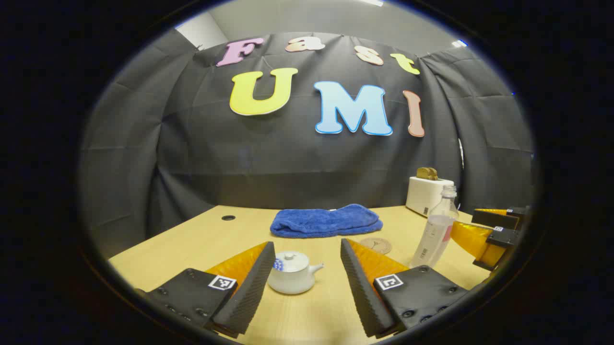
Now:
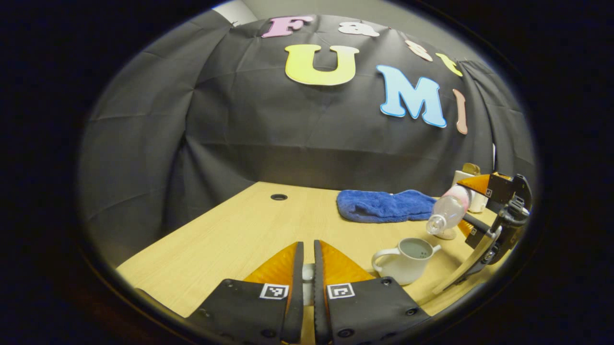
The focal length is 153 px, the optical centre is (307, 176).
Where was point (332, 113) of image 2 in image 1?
[269, 140]
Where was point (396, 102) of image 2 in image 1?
[333, 119]
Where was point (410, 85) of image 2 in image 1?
[350, 97]
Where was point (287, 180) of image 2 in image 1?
[240, 203]
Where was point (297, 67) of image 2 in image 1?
[239, 99]
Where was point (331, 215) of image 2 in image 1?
[264, 232]
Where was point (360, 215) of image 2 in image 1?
[285, 231]
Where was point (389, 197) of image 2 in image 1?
[322, 214]
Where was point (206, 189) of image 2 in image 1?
[178, 212]
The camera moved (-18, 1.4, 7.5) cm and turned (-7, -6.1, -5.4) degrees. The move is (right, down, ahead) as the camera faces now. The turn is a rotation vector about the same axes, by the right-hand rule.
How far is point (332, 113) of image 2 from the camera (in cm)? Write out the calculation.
Same point in image 1: (269, 140)
Lens distortion: too large to triangulate
Estimated depth ≈ 57.4 cm
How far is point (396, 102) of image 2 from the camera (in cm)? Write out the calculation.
Same point in image 1: (333, 119)
Lens distortion: too large to triangulate
Estimated depth ≈ 53.3 cm
